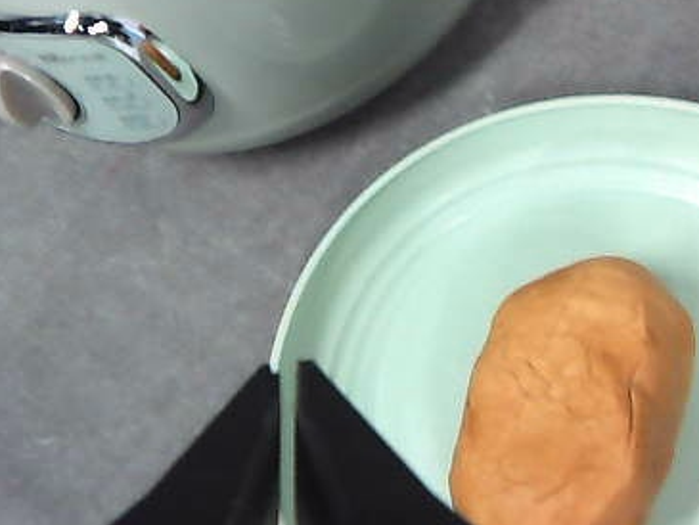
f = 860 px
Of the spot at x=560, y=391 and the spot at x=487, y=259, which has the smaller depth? The spot at x=560, y=391.
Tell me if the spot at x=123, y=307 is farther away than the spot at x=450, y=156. Yes.
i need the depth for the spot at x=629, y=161 About 294 mm.
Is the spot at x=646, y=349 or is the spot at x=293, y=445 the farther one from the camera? The spot at x=646, y=349.
